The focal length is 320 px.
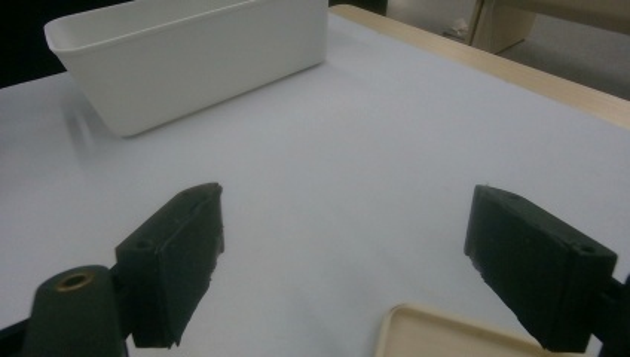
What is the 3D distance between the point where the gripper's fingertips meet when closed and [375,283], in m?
0.11

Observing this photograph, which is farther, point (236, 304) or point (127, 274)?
point (236, 304)

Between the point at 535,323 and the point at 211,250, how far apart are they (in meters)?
0.08

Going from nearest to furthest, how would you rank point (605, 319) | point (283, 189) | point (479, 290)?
point (605, 319), point (479, 290), point (283, 189)

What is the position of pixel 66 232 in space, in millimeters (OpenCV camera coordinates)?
(-187, 41, 242)

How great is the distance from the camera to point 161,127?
13.02 inches

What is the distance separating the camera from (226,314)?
0.637ft

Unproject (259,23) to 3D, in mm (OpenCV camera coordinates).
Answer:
(-56, -158, 327)

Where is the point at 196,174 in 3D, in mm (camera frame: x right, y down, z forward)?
(-102, -3, 280)

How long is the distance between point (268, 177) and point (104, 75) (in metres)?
0.16

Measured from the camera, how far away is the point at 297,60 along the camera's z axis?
1.243 feet

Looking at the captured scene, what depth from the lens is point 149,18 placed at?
14.92 inches

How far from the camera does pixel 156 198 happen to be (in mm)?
263

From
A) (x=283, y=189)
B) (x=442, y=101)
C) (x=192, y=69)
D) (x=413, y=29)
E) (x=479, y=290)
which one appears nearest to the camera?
(x=479, y=290)

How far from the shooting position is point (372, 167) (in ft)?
0.90

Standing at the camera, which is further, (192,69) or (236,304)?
(192,69)

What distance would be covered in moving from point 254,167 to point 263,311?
128 mm

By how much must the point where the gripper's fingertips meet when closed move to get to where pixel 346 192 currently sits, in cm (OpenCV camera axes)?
(1.7, 0.5, 14.5)

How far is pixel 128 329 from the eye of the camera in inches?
2.63

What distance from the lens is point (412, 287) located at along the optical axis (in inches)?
7.85

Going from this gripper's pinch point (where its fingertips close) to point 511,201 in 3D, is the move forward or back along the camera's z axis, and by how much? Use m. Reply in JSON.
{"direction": "back", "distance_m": 0.029}

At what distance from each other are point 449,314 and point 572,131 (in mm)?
233

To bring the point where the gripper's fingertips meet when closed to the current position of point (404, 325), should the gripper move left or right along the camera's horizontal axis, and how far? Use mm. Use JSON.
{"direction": "right", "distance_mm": 42}

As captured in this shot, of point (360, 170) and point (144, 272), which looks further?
point (360, 170)

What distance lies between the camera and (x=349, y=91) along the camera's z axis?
0.36 meters

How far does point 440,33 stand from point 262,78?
6.494ft

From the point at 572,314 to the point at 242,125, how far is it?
0.30 meters
